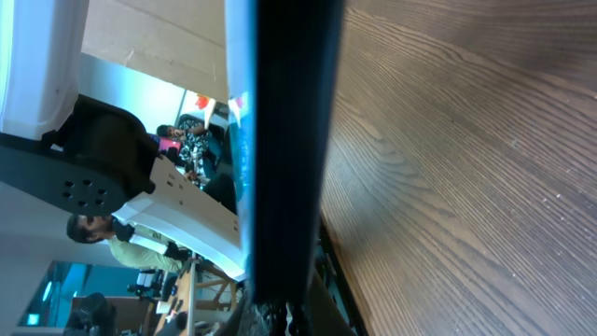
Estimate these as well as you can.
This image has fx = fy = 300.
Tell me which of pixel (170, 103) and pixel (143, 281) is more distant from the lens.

pixel (170, 103)

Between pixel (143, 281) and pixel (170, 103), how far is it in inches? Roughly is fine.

76

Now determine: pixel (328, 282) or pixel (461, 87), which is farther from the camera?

pixel (328, 282)

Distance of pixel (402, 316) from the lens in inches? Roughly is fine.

14

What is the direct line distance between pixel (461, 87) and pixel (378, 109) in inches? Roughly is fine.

6

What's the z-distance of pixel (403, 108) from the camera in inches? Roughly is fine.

18

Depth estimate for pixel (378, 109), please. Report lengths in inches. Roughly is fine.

21

